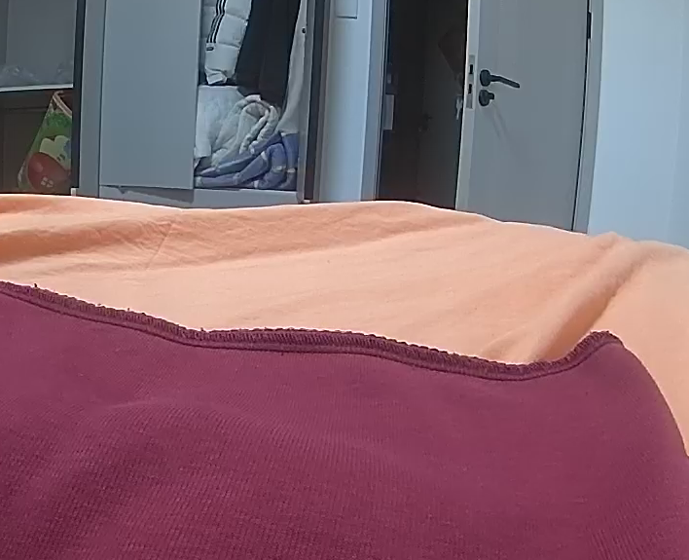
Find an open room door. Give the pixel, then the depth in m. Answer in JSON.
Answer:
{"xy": [532, 21], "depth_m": 2.395}

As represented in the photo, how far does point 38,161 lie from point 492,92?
1.92 m

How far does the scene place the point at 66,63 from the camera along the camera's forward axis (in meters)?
3.36

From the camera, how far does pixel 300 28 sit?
2.82m

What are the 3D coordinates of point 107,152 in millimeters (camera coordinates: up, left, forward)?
(538, 937, 2812)

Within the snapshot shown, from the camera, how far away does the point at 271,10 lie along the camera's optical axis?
286.5 centimetres

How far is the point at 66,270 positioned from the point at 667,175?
2865mm

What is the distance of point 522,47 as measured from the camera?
236.4 centimetres

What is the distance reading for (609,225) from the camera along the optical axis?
9.459ft

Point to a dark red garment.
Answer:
(181,476)

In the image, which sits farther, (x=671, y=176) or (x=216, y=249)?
(x=671, y=176)

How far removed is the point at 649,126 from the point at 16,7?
3.08 meters

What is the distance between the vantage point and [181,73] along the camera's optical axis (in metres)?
2.76

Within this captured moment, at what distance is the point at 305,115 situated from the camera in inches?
109.22

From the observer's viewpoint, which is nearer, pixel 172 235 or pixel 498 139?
pixel 172 235

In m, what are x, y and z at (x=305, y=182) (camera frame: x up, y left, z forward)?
(0.378, 0.146, 2.807)

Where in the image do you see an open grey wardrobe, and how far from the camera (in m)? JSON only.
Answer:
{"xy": [124, 31], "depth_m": 2.732}

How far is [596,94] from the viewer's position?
2.78 metres
